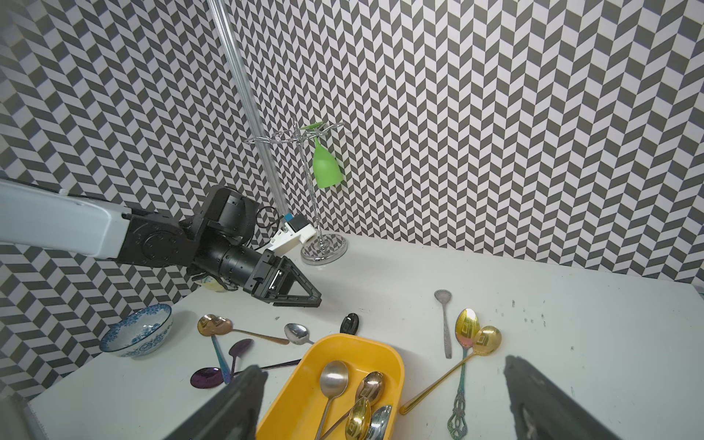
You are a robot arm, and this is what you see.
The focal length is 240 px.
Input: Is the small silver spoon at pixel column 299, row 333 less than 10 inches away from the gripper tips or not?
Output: No
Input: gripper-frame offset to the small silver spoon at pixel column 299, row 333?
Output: Left by 5.8 inches, down by 11.9 inches, forward by 11.4 inches
